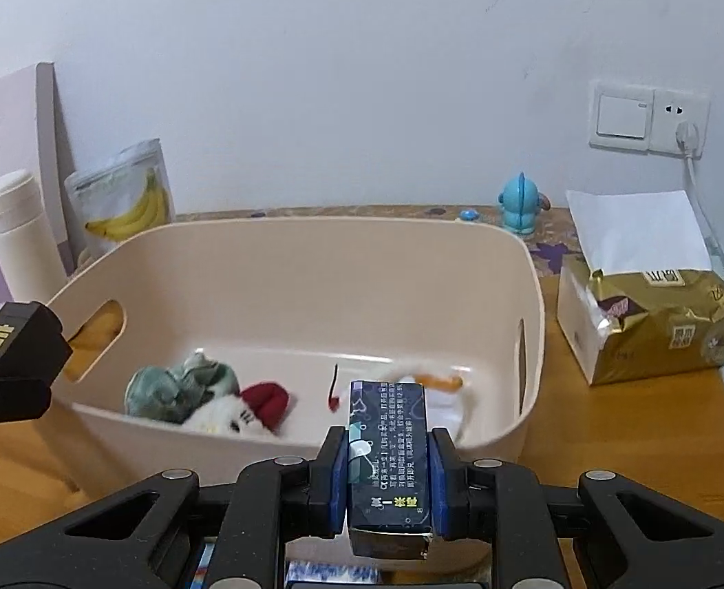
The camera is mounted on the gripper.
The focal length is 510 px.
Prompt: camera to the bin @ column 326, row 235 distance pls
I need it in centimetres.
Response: 36.6 cm.

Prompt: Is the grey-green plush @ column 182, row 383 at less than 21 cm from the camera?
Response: No.

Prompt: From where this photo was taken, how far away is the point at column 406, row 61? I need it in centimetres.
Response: 60.4 cm.

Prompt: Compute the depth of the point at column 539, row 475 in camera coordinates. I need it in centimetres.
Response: 29.4 cm.

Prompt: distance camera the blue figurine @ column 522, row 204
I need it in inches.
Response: 22.3 in.

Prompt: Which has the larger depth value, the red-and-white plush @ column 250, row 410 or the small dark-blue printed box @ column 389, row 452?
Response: The red-and-white plush.

